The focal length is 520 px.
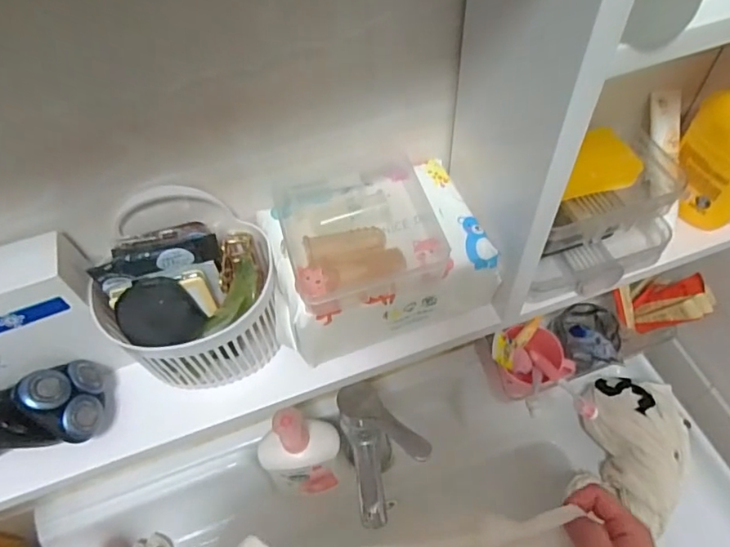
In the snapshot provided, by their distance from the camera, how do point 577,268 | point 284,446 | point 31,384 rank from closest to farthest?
point 31,384 < point 577,268 < point 284,446

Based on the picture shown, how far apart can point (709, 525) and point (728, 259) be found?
0.315 m

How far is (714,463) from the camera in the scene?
0.637 metres

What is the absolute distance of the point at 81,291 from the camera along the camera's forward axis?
0.338 m

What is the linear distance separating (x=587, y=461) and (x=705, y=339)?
0.711ft

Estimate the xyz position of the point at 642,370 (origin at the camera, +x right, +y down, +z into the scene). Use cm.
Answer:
(37.7, 13.2, 71.3)

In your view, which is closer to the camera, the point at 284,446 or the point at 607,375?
the point at 284,446

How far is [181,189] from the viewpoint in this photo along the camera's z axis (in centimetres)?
35.1

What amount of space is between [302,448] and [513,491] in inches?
12.15

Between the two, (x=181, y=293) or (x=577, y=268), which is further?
(x=577, y=268)

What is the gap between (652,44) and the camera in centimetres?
24.0

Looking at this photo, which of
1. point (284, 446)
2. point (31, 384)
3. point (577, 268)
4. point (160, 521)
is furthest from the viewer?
point (160, 521)

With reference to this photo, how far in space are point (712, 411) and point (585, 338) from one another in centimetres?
20.5

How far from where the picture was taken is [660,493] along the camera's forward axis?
1.962 feet

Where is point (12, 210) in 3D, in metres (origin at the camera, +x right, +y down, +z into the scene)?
(-0.218, -0.039, 0.325)

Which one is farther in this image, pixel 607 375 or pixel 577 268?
pixel 607 375

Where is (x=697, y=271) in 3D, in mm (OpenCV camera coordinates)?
(389, -2, 613)

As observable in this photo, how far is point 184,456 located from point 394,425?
29.0cm

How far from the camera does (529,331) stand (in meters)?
0.644

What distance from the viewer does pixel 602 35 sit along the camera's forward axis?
0.218 m

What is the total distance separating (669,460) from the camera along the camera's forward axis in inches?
24.01

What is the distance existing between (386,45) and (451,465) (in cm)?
56.4

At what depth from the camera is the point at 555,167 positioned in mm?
281
